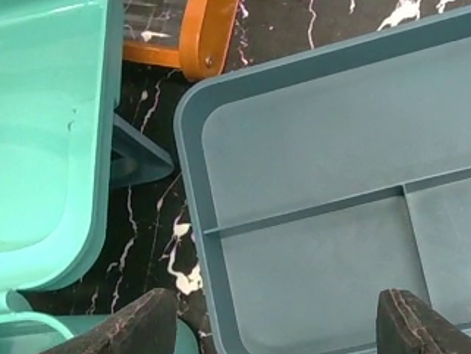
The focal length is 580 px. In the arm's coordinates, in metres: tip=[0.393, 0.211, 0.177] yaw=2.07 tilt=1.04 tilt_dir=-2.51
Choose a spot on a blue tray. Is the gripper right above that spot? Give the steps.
Blue tray: at (449, 159)
Spot straight below the gripper: (348, 309)
Offset right in the picture ≈ 0.054 m
Offset up in the picture ≈ 0.076 m
Picture right, in the arm's axes = (cos(yaw), sin(yaw)) = (cos(2.07), sin(2.07)) = (-0.479, 0.878)
Picture up, in the arm's axes = (-sin(yaw), cos(yaw)) = (-0.878, -0.479)
Move = offset right · picture right + offset up · picture up = 0.054 · (-0.479, 0.878) + 0.076 · (-0.878, -0.479) = (-0.093, 0.011) m
New position = tip + move = (0.393, 0.211) + (-0.093, 0.011) = (0.300, 0.222) m
Length of the move = √((-0.093)² + 0.011²) = 0.094 m
Lined up (within 0.02 m)? 0.094 ≥ 0.02, so no
